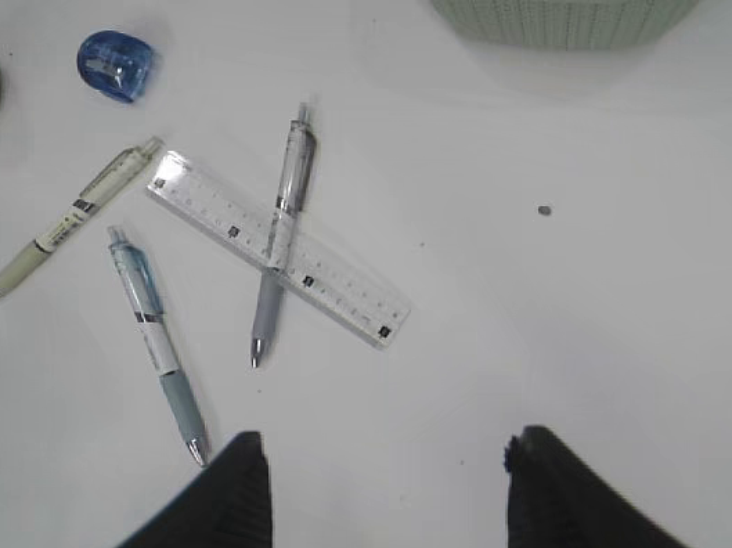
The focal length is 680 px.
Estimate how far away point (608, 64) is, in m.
0.351
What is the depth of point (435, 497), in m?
0.355
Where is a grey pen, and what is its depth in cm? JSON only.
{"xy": [300, 139], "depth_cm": 37.7}
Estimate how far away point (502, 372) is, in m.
0.352
